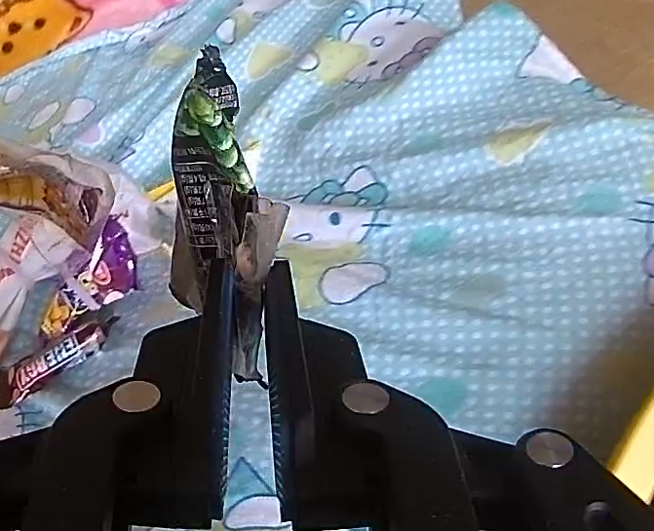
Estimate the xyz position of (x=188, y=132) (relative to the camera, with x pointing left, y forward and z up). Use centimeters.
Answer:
(2.9, 12.3, 2.8)

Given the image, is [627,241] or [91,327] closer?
[627,241]

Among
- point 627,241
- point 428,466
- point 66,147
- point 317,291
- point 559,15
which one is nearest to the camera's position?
point 428,466

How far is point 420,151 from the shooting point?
31.4 cm

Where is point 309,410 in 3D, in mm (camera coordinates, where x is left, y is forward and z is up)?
(2, 85, -21)

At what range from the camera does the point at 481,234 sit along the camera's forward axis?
0.271 metres

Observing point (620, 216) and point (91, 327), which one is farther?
point (91, 327)

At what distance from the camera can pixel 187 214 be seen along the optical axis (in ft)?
0.419

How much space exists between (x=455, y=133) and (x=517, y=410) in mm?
154

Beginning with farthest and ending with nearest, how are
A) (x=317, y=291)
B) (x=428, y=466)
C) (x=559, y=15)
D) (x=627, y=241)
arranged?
(x=559, y=15) → (x=317, y=291) → (x=627, y=241) → (x=428, y=466)

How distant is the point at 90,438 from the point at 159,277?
26.0 centimetres

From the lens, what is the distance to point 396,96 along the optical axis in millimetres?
323

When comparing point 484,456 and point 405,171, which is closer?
point 484,456

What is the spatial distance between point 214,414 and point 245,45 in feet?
1.219

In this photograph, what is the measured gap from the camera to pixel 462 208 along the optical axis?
28.1 cm

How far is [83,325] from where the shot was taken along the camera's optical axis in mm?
295

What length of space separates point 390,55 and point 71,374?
0.278 metres

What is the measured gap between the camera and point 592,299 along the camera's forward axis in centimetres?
23.6

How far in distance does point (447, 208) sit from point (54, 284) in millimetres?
209

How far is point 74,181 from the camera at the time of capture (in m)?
0.153

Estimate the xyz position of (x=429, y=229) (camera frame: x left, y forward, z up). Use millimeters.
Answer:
(-49, 285, 16)

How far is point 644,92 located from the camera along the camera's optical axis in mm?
298

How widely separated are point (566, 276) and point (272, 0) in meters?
0.353
